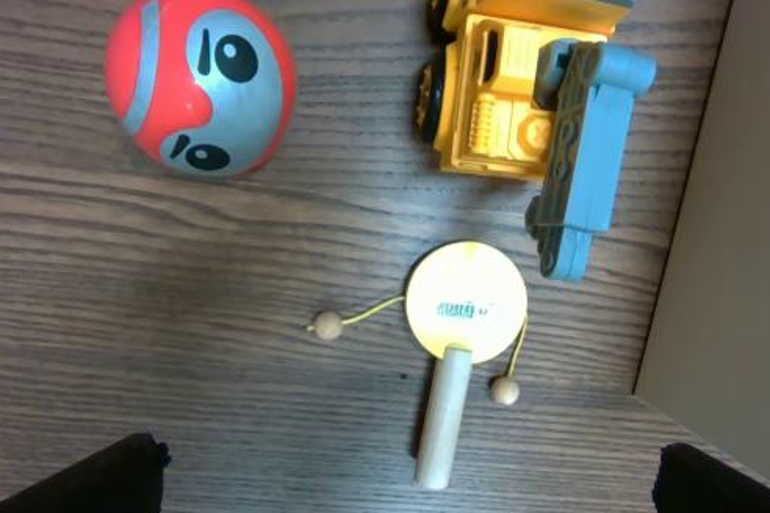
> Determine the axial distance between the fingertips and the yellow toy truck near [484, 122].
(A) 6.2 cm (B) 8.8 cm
B
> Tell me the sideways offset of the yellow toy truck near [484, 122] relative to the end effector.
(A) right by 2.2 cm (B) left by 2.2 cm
A
